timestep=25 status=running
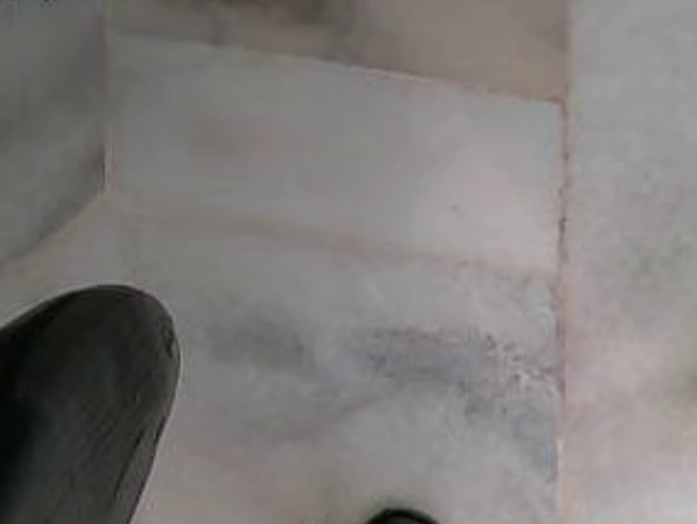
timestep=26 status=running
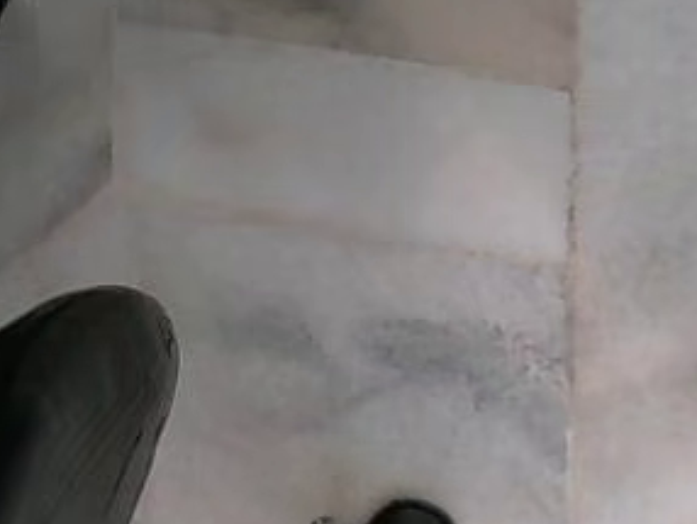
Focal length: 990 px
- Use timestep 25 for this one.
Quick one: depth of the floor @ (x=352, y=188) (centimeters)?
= 63.8
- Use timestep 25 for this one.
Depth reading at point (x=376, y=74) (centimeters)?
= 64.5
